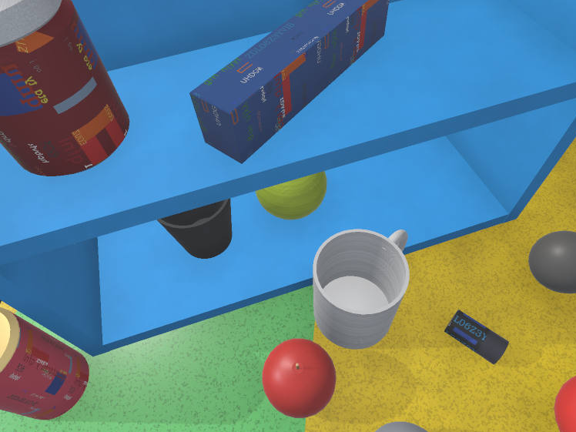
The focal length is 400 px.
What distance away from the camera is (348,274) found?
43.2cm

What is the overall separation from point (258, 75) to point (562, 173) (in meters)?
0.44

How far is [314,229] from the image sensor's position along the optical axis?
1.497 feet

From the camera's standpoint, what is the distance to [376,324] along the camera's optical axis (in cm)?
34.0

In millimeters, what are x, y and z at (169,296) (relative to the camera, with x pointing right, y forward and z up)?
(-125, 418, -86)

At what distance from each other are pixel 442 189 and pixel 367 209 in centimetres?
9.5

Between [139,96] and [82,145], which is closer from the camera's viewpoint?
[82,145]

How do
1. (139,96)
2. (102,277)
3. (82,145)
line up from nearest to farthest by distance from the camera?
(82,145) → (139,96) → (102,277)

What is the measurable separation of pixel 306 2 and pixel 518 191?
11.48 inches

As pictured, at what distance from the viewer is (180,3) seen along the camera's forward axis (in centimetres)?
32.1

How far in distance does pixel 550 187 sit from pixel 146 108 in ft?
1.55

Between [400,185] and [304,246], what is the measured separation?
0.472 ft

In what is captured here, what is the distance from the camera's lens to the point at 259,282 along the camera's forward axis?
42.1 cm

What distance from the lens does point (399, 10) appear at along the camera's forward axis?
372mm

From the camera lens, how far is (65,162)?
0.26 meters

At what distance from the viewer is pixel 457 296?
0.42 m

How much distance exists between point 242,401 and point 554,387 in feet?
0.94

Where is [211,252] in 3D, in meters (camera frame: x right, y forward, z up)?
(-0.084, 0.431, -0.040)

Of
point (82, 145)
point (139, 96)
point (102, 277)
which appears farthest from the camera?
point (102, 277)

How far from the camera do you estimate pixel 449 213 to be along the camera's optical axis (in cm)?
45.7

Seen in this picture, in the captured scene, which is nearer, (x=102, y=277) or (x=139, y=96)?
(x=139, y=96)

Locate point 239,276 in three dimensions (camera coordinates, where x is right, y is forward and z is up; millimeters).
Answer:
(-52, 427, -66)
